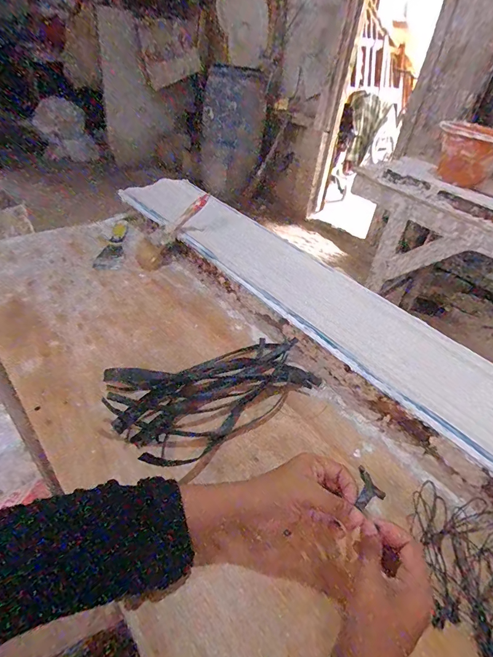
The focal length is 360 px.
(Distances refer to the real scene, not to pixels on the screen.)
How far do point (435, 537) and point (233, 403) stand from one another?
0.29 m

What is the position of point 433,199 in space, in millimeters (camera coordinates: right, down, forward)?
(655, -452, 1248)

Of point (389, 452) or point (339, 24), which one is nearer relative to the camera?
point (389, 452)

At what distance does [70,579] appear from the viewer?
1.060ft

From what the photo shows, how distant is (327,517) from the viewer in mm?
359

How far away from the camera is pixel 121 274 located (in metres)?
0.74

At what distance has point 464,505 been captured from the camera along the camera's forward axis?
17.30 inches

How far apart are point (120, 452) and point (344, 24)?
8.887 ft

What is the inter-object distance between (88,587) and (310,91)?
9.536 ft

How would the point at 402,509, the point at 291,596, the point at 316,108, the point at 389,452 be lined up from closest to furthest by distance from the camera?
the point at 291,596, the point at 402,509, the point at 389,452, the point at 316,108

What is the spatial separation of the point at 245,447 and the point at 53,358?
1.078 feet

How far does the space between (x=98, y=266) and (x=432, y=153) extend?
182.0cm

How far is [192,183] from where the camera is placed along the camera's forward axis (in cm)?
109.3

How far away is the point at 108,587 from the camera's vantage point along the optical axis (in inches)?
13.06

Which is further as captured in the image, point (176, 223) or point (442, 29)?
point (442, 29)

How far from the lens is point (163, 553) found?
14.02 inches

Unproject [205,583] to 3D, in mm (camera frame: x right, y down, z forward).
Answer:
(-41, 251, 350)

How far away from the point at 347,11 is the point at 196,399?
2.60 metres

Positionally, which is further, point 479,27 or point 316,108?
point 316,108

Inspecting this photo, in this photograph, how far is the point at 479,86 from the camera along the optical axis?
1.63 metres

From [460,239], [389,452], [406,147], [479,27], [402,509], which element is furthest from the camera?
[406,147]

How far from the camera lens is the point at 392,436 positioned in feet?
1.66

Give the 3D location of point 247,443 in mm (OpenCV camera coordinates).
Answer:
(1, 155, 477)
